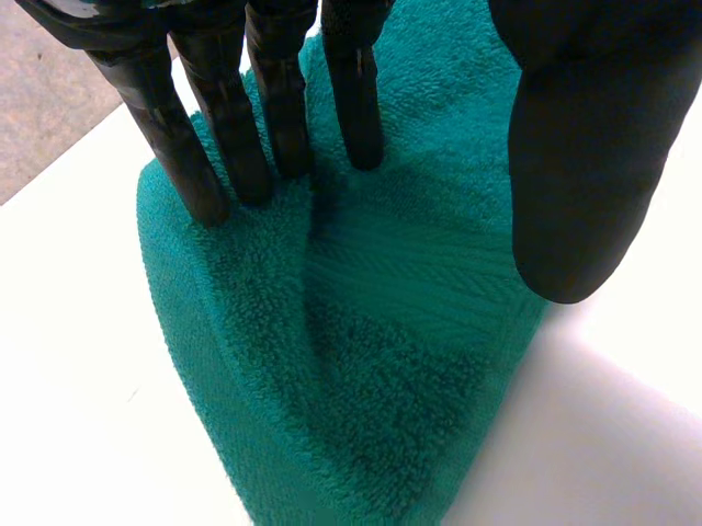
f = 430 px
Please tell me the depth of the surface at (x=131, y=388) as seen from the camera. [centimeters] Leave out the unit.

18.1

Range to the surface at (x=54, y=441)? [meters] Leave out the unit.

0.182

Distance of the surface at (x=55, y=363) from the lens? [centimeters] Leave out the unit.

22.3

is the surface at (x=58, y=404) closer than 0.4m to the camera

Yes.

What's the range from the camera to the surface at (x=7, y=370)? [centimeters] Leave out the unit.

24.5

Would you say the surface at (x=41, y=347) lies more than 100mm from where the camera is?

Yes.

